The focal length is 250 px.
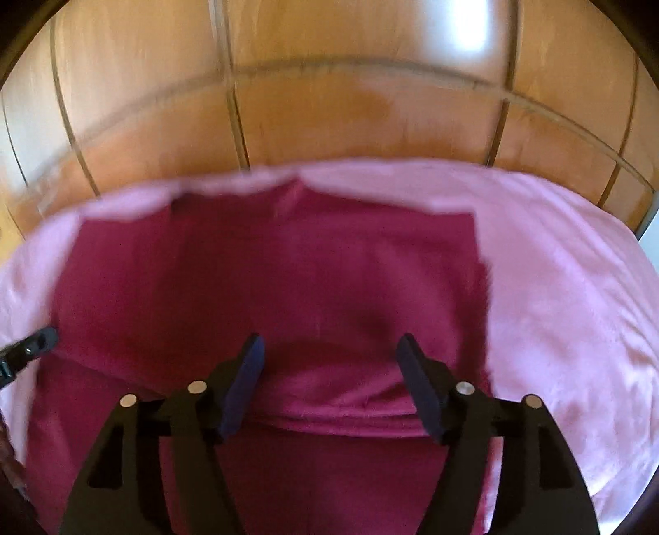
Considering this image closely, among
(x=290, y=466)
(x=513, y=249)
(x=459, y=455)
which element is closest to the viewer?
(x=459, y=455)

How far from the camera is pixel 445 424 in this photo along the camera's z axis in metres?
0.061

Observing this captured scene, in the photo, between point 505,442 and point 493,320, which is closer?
point 505,442

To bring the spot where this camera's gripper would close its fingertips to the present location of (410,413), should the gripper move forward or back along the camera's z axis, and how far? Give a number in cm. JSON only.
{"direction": "back", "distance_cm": 2.4}

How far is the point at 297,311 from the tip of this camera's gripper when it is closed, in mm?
26

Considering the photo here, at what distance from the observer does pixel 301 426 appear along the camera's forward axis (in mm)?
107

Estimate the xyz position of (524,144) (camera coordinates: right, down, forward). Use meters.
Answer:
(0.297, -0.200, 0.264)

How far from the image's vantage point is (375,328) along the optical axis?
0.422 ft

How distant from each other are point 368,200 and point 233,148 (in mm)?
231

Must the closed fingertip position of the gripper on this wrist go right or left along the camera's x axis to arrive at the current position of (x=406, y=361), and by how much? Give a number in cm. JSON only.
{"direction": "right", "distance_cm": 3.0}

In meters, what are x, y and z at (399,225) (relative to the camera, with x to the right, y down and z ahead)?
(0.046, -0.033, 0.165)

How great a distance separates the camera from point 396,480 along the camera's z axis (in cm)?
8.8

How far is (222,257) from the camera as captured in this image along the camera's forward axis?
0.157 metres

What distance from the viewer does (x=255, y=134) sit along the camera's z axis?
0.947 feet

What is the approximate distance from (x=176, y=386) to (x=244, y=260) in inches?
3.49

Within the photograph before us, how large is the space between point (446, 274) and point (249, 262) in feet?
0.401

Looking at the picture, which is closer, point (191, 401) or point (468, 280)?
point (191, 401)

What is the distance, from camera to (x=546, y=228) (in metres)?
0.210

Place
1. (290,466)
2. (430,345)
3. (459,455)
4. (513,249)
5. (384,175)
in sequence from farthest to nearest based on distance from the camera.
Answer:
1. (384,175)
2. (513,249)
3. (430,345)
4. (290,466)
5. (459,455)

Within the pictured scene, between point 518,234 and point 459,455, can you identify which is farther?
point 518,234

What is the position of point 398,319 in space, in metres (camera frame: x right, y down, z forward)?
(0.036, 0.024, 0.130)

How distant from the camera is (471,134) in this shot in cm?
27.6

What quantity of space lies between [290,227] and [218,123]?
238mm

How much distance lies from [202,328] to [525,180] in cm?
42.1

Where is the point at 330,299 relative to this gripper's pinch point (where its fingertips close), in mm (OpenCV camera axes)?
(-1, -22, 10)

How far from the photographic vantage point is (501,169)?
0.994 ft

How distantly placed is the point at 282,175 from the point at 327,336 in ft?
0.704
